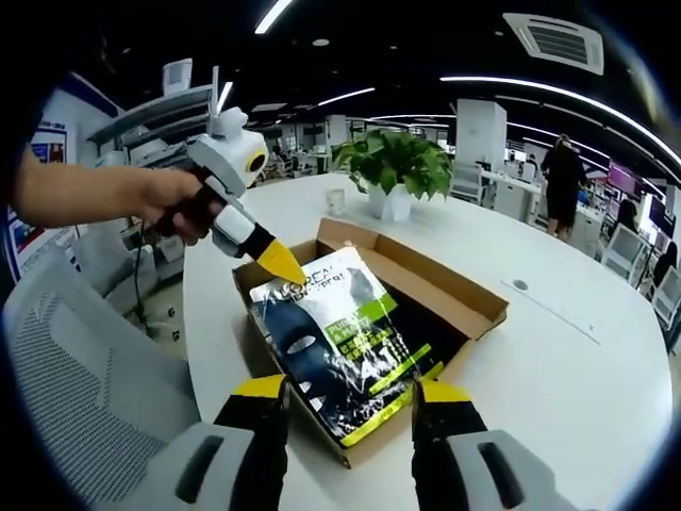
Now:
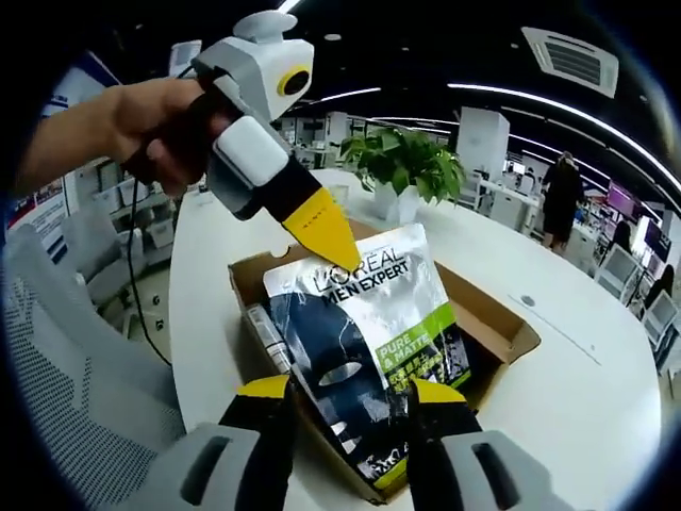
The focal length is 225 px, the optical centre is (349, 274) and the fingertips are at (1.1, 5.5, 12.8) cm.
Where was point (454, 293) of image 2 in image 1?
[436, 280]
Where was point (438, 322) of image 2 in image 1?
[382, 308]
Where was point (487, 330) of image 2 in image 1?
[470, 313]
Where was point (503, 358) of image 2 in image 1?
[471, 335]
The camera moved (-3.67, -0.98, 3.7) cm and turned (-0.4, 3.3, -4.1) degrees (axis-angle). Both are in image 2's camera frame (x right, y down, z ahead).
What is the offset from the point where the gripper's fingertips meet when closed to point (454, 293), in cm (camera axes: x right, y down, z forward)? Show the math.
In image 1: (436, 280)
Lens distortion: too large to triangulate
Estimated depth ≈ 34.1 cm
Right of the camera ≈ 17.4 cm
Down from the camera ≈ 3.1 cm
From the fingertips = (right, down, depth) − fingertips = (17.4, 3.1, 34.1) − (1.1, 5.5, 12.8) = (16.3, -2.4, 21.3) cm
Would closing now pinch that exact spot? no
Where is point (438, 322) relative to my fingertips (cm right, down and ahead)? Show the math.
In image 1: (382, 308)
Lens distortion: too large to triangulate
Estimated depth ≈ 13.9 cm
Right of the camera ≈ 6.0 cm
Down from the camera ≈ 3.2 cm
From the fingertips = (right, down, depth) − fingertips = (6.0, 3.2, 13.9) − (1.1, 5.5, 12.8) = (4.9, -2.3, 1.1) cm
Would closing now pinch that exact spot? no
